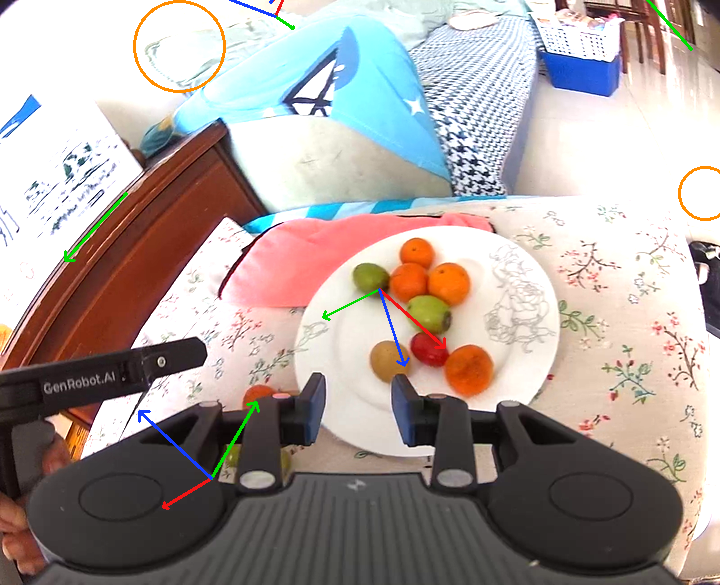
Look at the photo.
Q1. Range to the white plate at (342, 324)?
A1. 282 mm

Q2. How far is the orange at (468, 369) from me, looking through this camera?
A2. 188 mm

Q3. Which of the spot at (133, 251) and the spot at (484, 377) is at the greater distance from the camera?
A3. The spot at (133, 251)

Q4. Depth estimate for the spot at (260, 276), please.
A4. 354 mm

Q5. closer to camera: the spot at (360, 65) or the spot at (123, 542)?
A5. The spot at (123, 542)

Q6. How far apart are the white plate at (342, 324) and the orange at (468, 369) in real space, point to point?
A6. 124 mm

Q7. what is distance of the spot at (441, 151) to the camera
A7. 358 mm

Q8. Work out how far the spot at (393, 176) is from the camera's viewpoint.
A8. 389 mm

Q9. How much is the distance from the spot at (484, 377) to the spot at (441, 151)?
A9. 283 mm

